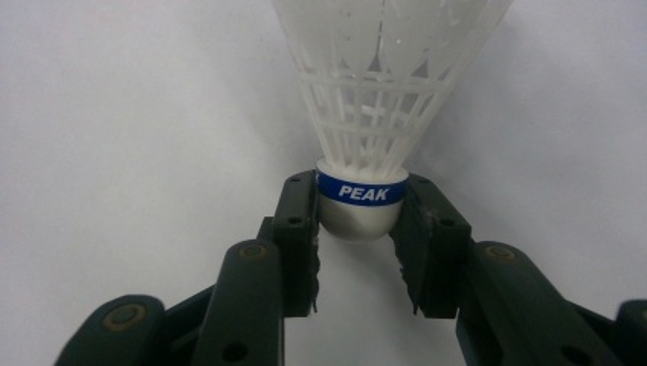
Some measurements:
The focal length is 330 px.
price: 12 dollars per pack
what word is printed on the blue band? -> peak
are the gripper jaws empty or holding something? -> holding something
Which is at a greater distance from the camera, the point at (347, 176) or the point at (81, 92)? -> The point at (81, 92)
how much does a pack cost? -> a pack costs 12 dollars.
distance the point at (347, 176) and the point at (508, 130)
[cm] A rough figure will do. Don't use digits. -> Eight centimetres
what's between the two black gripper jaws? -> the rounded base of a white shuttlecock is between the jaws.
